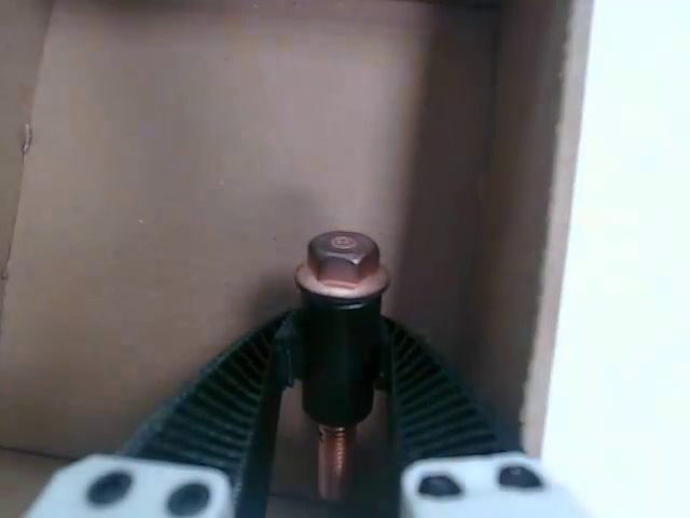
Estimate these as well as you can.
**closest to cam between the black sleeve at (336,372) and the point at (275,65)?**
For the black sleeve at (336,372) versus the point at (275,65), closer to the camera is the black sleeve at (336,372).

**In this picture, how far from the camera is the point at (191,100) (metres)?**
The distance between the lens and the point at (191,100) is 0.155 m.

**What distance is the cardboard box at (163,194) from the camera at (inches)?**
The distance from the camera to the cardboard box at (163,194) is 6.1 in.

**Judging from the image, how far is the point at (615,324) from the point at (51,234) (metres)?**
From the point at (615,324) to the point at (51,234) it is 0.173 m.

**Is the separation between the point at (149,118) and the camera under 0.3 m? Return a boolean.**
true

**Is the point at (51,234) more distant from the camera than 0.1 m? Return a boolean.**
true

